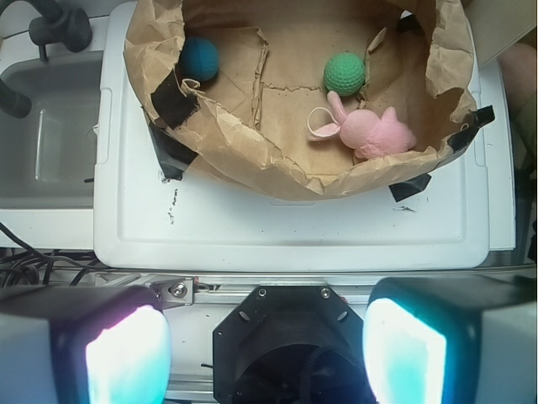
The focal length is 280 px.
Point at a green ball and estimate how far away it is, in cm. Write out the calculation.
Position in the image: (345, 73)
Edges: (344, 53), (344, 96)
Size in pixels = 96 - 53 = 43 px
True size ≈ 4.2 cm
Distance = focal length × true size / size in pixels = 280 × 4.2 / 43 = 27.3 cm
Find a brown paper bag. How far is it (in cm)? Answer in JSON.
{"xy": [253, 143], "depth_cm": 17.0}
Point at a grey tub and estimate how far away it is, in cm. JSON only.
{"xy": [42, 143], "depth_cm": 36.5}
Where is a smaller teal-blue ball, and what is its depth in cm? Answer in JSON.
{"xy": [200, 57], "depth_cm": 26.3}
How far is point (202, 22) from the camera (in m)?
0.288
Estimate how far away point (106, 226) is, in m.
0.293
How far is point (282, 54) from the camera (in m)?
0.290
